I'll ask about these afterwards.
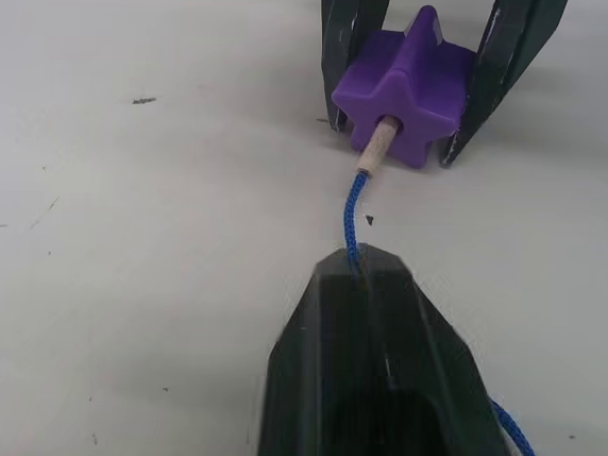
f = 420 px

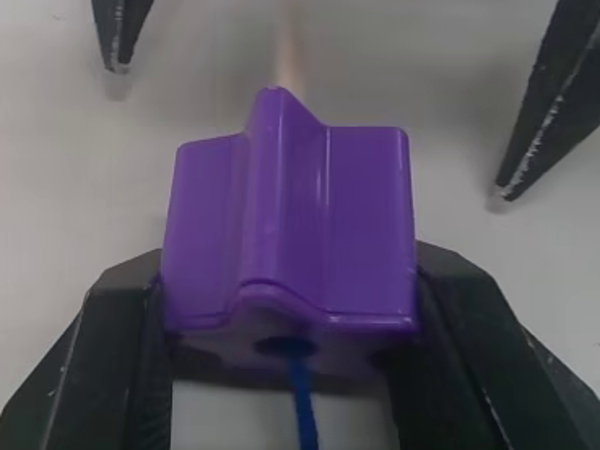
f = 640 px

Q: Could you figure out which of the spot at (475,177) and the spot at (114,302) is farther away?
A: the spot at (475,177)
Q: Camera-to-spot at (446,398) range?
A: 0.070 m
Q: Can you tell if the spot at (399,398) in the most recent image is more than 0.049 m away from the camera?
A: yes
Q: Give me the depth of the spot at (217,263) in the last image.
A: 0.080 m
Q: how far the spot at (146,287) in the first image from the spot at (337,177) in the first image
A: 0.059 m
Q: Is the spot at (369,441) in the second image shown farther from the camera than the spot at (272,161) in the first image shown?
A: no
